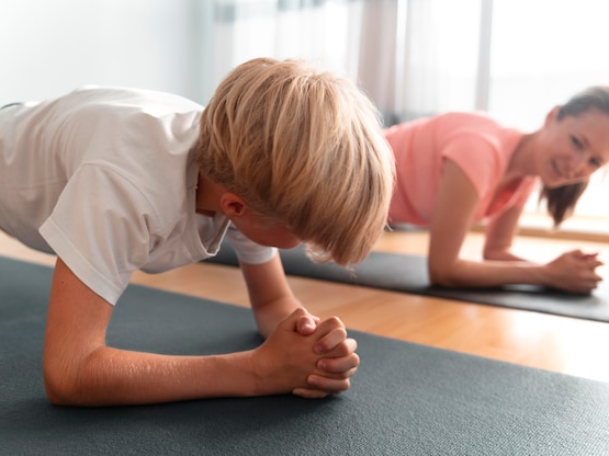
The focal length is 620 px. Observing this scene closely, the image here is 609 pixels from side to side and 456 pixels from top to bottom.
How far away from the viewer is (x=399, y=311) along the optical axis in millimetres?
1344

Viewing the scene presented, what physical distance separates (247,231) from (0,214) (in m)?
0.52

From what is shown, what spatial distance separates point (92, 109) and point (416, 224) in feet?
3.90

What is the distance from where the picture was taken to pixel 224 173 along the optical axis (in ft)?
2.46

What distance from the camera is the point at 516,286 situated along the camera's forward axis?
5.23ft

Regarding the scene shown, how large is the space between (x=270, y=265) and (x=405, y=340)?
284mm

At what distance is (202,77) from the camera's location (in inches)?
152

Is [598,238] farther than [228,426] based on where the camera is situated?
Yes

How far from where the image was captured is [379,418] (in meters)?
0.78

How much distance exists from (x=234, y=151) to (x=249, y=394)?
33 centimetres

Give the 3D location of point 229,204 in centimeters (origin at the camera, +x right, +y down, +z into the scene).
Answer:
(-9, -3, 78)

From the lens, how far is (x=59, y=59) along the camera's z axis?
308 cm

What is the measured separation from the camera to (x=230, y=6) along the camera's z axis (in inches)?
146

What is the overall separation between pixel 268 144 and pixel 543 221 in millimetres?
2788

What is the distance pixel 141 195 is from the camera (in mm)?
750

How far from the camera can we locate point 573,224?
306cm

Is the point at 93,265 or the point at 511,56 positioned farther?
the point at 511,56

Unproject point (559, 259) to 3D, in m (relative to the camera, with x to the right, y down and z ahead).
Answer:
(0.63, 0.08, 1.53)

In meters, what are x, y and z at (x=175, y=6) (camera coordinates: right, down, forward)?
(-0.77, -1.32, 3.68)

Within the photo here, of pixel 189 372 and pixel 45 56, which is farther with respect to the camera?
pixel 45 56

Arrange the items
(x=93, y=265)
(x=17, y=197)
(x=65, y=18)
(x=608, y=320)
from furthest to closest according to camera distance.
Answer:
1. (x=65, y=18)
2. (x=608, y=320)
3. (x=17, y=197)
4. (x=93, y=265)

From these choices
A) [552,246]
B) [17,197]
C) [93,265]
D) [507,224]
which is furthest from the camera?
[552,246]

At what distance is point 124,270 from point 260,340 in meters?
0.36
